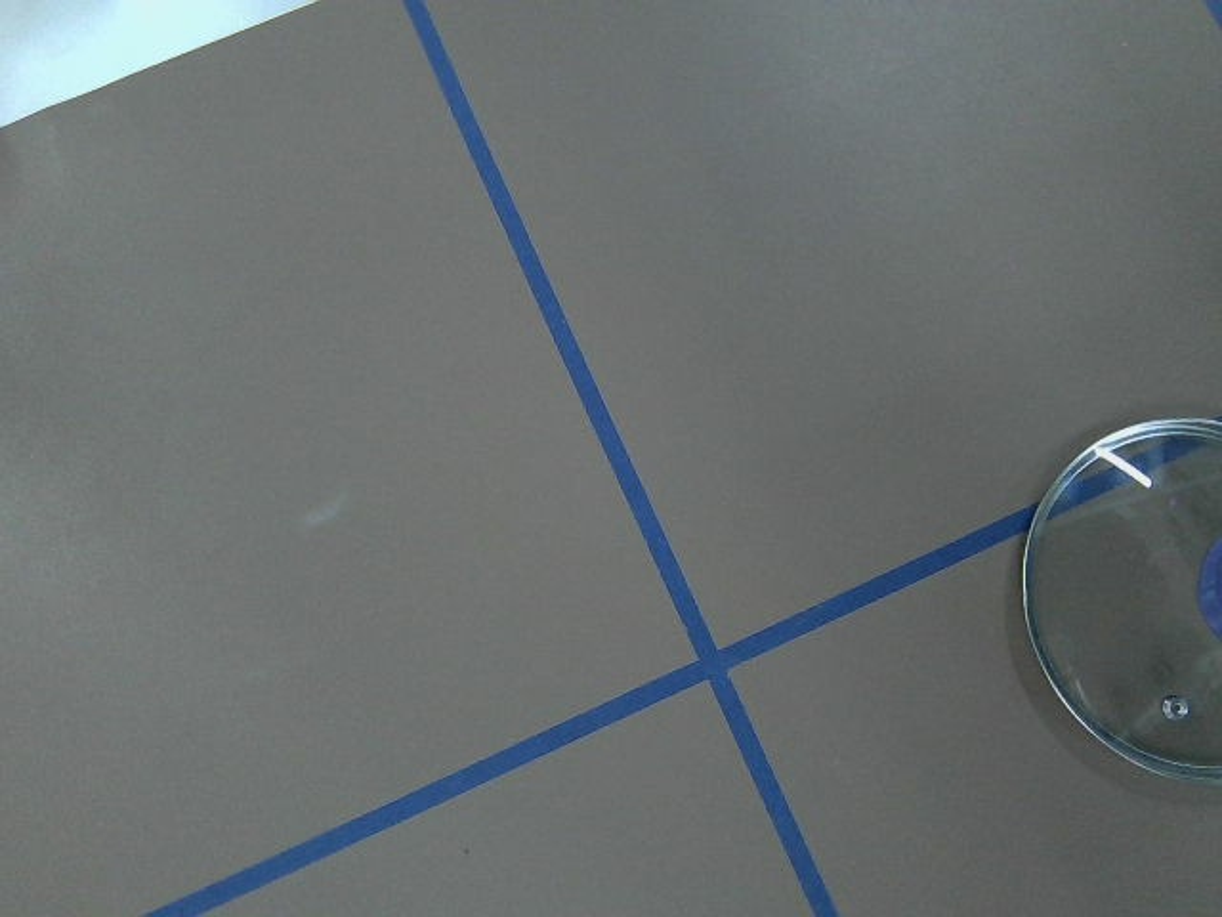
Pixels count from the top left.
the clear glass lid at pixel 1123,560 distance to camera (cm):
43.7
